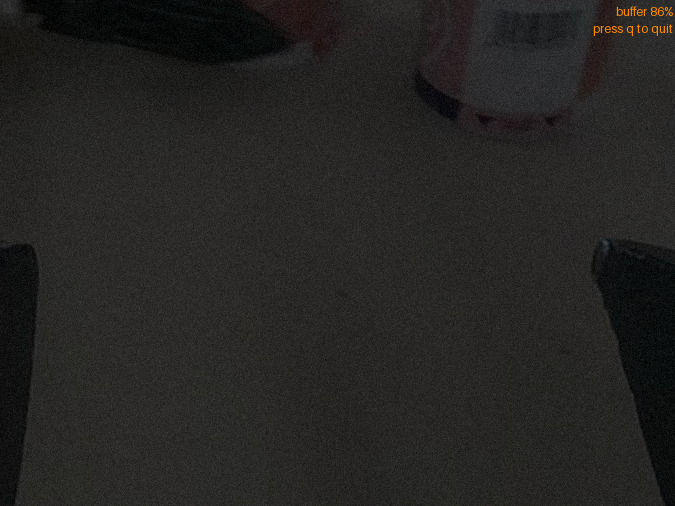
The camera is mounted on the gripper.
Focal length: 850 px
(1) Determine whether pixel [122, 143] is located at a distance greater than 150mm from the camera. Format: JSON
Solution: {"estimate": true}
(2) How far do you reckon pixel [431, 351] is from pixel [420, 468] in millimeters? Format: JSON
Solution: {"estimate_mm": 35}
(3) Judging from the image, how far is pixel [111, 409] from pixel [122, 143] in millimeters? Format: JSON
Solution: {"estimate_mm": 110}
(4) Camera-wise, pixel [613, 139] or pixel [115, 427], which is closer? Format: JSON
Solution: {"estimate": "pixel [115, 427]"}
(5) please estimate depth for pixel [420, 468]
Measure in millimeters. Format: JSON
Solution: {"estimate_mm": 196}
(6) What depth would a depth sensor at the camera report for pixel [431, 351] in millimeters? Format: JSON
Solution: {"estimate_mm": 222}
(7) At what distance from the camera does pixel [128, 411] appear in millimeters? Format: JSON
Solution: {"estimate_mm": 201}
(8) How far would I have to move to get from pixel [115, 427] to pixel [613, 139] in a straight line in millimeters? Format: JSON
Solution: {"estimate_mm": 194}
